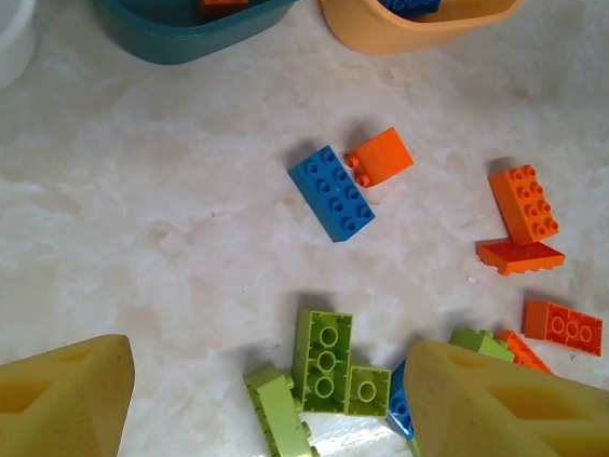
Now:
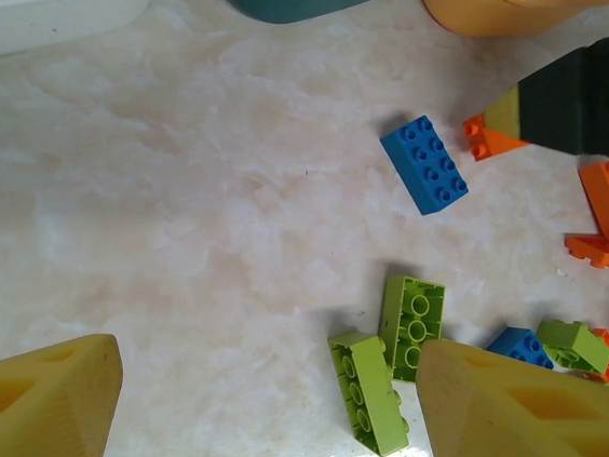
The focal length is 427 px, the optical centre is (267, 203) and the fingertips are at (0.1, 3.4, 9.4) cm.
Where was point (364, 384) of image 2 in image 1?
[272, 421]
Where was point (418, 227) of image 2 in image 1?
[329, 254]
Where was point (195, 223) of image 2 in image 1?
[100, 280]
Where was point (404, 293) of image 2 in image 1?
[312, 327]
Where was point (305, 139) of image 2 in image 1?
[209, 181]
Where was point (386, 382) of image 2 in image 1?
[294, 417]
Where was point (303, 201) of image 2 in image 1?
[211, 244]
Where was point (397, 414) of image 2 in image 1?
[307, 445]
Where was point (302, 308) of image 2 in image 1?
[216, 349]
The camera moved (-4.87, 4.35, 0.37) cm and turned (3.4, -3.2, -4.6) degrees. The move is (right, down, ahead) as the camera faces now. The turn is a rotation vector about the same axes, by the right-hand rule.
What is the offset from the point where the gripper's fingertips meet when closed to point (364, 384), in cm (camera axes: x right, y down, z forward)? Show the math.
Match in image 1: (272, 421)
Lens distortion: small
Corrected for the turn = (272, 421) rotated by (-3.4, 3.2, 4.6) degrees = (277, 455)
Disparity in x = 277 - 364 = -87 px
Pixels from centre = 277 - 267 = 10 px
Depth = (focal length * move right - pixels from centre * move ahead) / disparity = (427 * (-4.87) - 10 * 0.37) / (-87) = (-2079.49 - 3.7) / (-87) = -2083.19 / (-87) = 23.9 cm
Right of the camera = (x - centre x) * depth / focal length = (364 - 267) * 23.9 / 427 = 5.4 cm
Down from the camera = (y - centre y) * depth / focal length = (384 - 203) * 23.9 / 427 = 10.1 cm
From the fingertips = (right, down, depth) - fingertips = (5.4, 10.1, 23.9) - (0.1, 3.4, 9.4) = (5.3, 6.7, 14.5) cm
Between the fingers? no
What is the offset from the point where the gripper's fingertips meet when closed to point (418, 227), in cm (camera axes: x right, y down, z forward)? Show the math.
Match in image 1: (329, 254)
Lens distortion: small
Corrected for the turn = (329, 254) rotated by (-3.4, 3.2, 4.6) degrees = (349, 286)
Disparity in x = 349 - 418 = -69 px
Pixels from centre = 349 - 267 = 82 px
Depth = (focal length * move right - pixels from centre * move ahead) / disparity = (427 * (-4.87) - 82 * 0.37) / (-69) = (-2079.49 - 30.34) / (-69) = -2109.83 / (-69) = 30.6 cm
Right of the camera = (x - centre x) * depth / focal length = (418 - 267) * 30.6 / 427 = 10.8 cm
Down from the camera = (y - centre y) * depth / focal length = (227 - 203) * 30.6 / 427 = 1.7 cm
From the fingertips = (right, down, depth) - fingertips = (10.8, 1.7, 30.6) - (0.1, 3.4, 9.4) = (10.7, -1.7, 21.2) cm
Between the fingers? no
